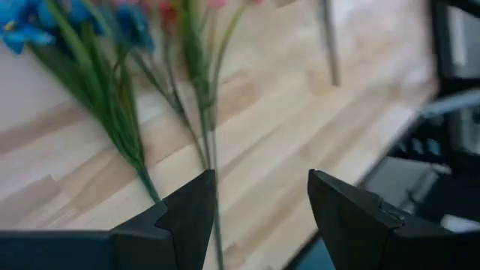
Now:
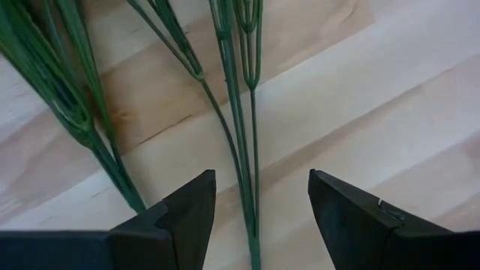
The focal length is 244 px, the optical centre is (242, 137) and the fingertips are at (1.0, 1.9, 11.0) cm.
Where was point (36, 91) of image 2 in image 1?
[110, 137]
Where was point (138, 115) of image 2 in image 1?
[154, 148]
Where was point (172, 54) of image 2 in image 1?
[175, 114]
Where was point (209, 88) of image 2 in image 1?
[192, 131]
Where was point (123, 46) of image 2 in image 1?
[148, 111]
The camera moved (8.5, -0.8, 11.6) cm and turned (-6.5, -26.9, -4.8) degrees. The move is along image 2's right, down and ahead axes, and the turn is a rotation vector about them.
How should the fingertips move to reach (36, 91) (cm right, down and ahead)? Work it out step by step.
In image 1: (110, 137)
Lens distortion: small
With the camera's turn undone = (110, 137) rotated by (6.5, 26.9, 4.8) degrees = (237, 105)
Shift in x = 237 − 36 = 201 px
Pixels from centre = 237 − 242 = -5 px
Depth = (focal length × move right − pixels from centre × move ahead) ÷ shift = (244 × 8.5 − (-5) × 11.6) ÷ 201 = (2074 − (-58)) ÷ 201 = 2132 ÷ 201 = 10.6 cm
Right of the camera ≈ -9.1 cm
Down from the camera ≈ -2.0 cm
Offset = (right, down, depth) − fingertips = (-9.1, -2.0, 10.6) − (1.0, 1.9, 11.0) = (-10.1, -3.9, -0.4) cm
Would closing now pinch that exact spot? no
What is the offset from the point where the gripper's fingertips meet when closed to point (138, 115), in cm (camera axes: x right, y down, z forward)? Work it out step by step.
In image 1: (154, 148)
Lens distortion: small
With the camera's turn undone = (154, 148) rotated by (6.5, 26.9, 4.8) degrees = (273, 118)
Shift in x = 273 − 138 = 135 px
Pixels from centre = 273 − 242 = 31 px
Depth = (focal length × move right − pixels from centre × move ahead) ÷ shift = (244 × 8.5 − 31 × 11.6) ÷ 135 = (2074 − 359.6) ÷ 135 = 1714.4 ÷ 135 = 12.7 cm
Right of the camera = (x − centre x) × depth ÷ focal length = (138 − 242) × 12.7 ÷ 244 = -5.4 cm
Down from the camera = (y − centre y) × depth ÷ focal length = (115 − 137) × 12.7 ÷ 244 = -1.1 cm
Offset = (right, down, depth) − fingertips = (-5.4, -1.1, 12.7) − (1.0, 1.9, 11.0) = (-6.4, -3.0, 1.7) cm
Would closing now pinch that exact spot? no
